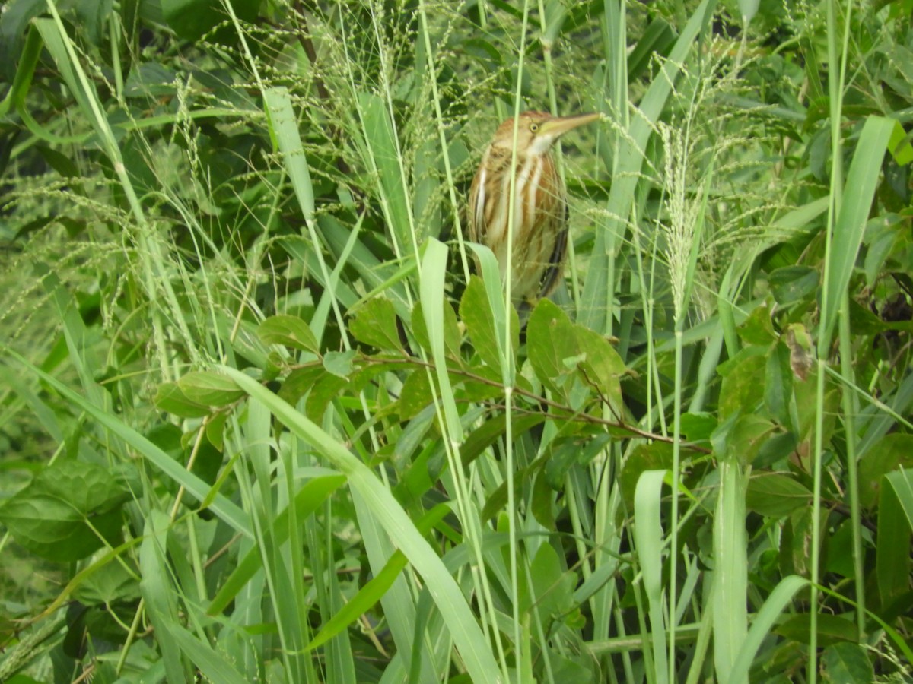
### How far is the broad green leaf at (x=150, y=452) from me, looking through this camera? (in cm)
I'd estimate 110.0 centimeters.

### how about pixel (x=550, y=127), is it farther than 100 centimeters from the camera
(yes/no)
yes

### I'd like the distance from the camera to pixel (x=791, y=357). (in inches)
Its depth is about 38.5 inches.

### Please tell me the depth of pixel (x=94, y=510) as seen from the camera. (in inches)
Roughly 47.7 inches.

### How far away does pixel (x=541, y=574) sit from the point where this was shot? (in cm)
Approximately 108.5 centimeters.

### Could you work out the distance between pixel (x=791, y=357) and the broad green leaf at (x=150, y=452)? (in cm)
About 42.8 centimeters.

